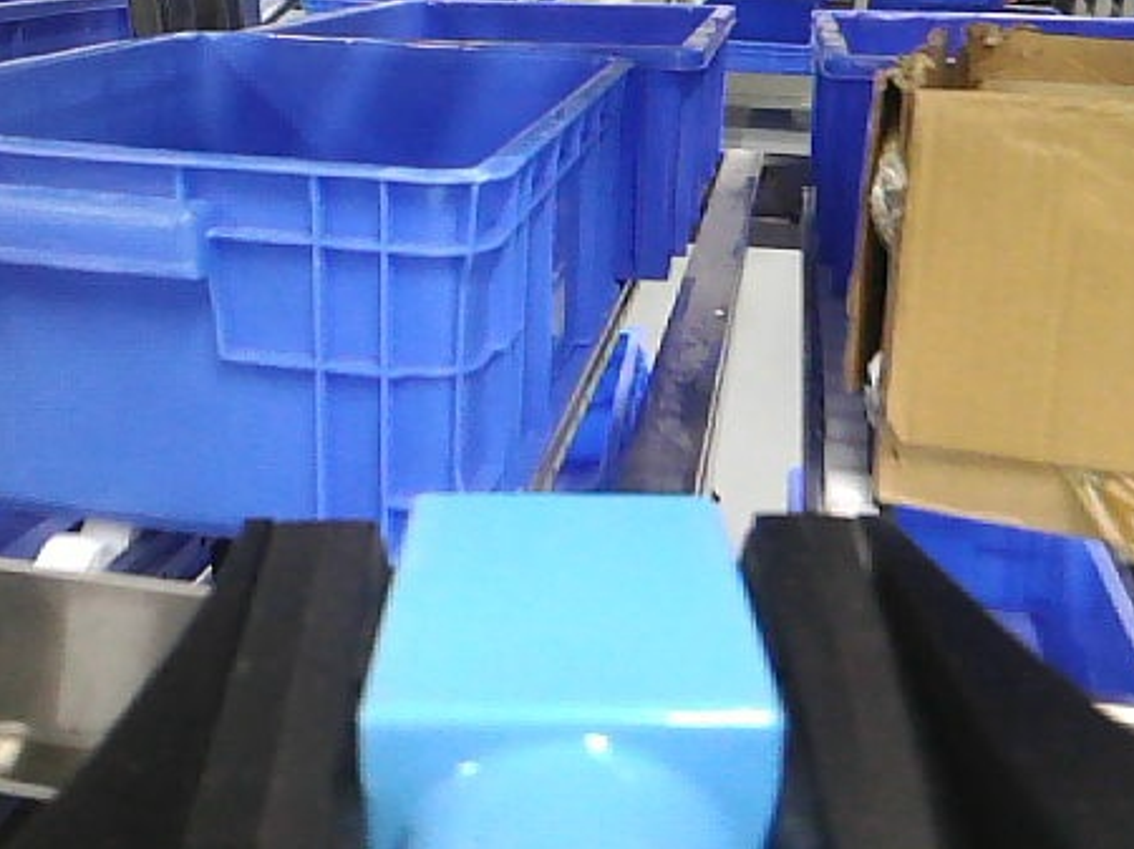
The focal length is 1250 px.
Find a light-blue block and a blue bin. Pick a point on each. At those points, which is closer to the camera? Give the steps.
Light-blue block: pixel (573, 714), depth: about 9.0 cm
Blue bin: pixel (233, 278), depth: about 47.0 cm
Depths: 9.0 < 47.0
Closer: light-blue block
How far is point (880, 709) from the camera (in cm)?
9.1
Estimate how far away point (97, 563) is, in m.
0.527
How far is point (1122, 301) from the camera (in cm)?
50.6
